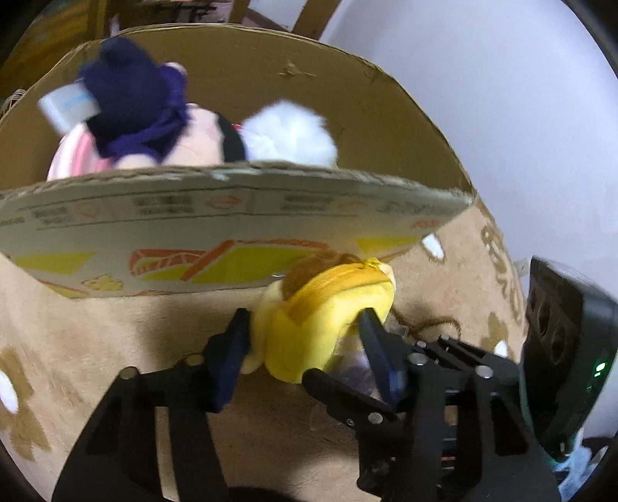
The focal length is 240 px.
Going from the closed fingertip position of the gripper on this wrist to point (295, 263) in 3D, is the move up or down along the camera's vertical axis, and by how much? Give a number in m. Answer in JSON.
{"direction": "up", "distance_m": 0.029}

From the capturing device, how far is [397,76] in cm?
105.4

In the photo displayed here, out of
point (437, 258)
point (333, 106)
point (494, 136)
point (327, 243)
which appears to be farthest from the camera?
point (494, 136)

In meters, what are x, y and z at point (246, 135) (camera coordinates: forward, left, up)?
(0.112, 0.031, 0.061)

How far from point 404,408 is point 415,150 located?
13.8 cm

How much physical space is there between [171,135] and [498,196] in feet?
4.02

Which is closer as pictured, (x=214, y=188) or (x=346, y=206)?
(x=214, y=188)

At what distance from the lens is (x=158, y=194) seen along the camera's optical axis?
47 mm

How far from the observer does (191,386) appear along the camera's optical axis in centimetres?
6.2

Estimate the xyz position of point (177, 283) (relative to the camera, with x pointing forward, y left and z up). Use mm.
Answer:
(109, 66, -16)

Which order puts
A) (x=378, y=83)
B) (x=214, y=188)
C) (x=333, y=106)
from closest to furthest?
(x=214, y=188) < (x=378, y=83) < (x=333, y=106)

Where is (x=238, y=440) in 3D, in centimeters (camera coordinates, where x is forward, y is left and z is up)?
(10.3, 3.9, -11.0)

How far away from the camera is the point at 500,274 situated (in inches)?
11.36

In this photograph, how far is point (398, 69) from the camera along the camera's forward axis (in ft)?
3.35

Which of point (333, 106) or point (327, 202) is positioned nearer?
point (327, 202)

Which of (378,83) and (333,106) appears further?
(333,106)

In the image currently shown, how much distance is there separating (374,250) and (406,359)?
2.50 inches

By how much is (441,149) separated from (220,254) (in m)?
0.13

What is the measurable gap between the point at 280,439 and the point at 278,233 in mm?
124

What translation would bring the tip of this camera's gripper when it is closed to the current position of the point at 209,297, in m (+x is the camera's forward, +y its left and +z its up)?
(0.006, 0.059, 0.007)

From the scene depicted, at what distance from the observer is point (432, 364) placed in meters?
0.07

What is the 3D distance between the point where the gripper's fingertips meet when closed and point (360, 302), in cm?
3.7

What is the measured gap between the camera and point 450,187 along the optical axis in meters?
0.11

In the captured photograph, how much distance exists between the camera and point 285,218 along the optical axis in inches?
2.88

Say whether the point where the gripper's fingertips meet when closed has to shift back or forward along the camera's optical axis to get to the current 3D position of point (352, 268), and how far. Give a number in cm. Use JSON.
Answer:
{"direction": "back", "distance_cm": 2.3}

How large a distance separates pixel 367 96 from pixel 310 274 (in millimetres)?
154

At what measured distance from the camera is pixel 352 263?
11.2cm
